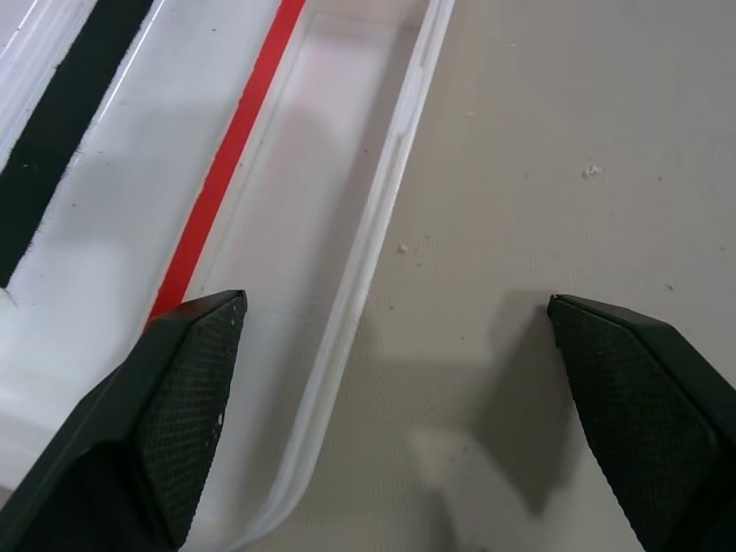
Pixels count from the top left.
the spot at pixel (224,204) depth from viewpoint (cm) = 11.2
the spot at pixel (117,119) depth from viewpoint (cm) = 11.9
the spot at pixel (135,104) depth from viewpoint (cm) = 12.0
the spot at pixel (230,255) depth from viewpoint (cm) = 10.9
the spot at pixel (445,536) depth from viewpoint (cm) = 9.3
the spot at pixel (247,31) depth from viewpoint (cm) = 12.4
